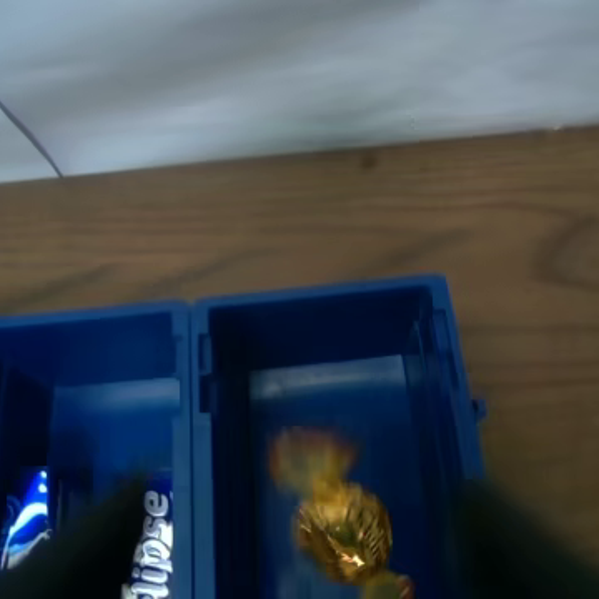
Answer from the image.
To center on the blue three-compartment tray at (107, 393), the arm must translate left.
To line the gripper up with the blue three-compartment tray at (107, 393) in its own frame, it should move 10.5 centimetres to the left and 9.6 centimetres down.
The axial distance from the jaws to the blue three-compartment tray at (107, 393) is 14.5 centimetres.
